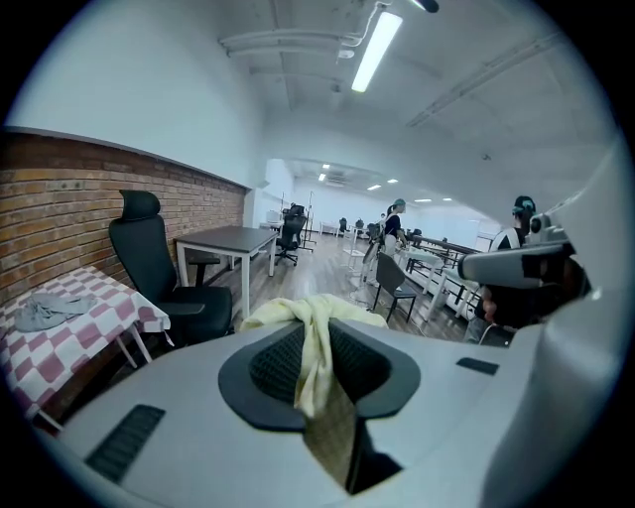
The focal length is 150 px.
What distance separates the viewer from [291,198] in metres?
5.164

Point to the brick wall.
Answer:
[60,190]

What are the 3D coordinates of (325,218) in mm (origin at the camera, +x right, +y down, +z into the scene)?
(447, -1139, 5334)

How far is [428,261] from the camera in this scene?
2237 mm

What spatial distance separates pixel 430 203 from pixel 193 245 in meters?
6.931

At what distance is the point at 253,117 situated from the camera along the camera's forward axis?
178.4 cm

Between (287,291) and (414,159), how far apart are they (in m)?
3.523

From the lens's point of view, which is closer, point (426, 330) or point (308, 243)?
point (426, 330)

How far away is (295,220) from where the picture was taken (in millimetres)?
2725

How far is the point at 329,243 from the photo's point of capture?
5.645 m

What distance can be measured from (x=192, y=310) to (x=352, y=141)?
10.644 feet

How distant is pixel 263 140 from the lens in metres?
2.362

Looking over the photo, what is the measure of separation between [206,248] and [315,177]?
4.646m

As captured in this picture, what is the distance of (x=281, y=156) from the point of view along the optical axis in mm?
2463

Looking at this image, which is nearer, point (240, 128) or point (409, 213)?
point (240, 128)

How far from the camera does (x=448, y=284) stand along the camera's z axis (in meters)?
2.428

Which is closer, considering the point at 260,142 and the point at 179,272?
the point at 179,272

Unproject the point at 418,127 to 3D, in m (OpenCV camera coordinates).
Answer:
(2.245, -2.639, 2.271)
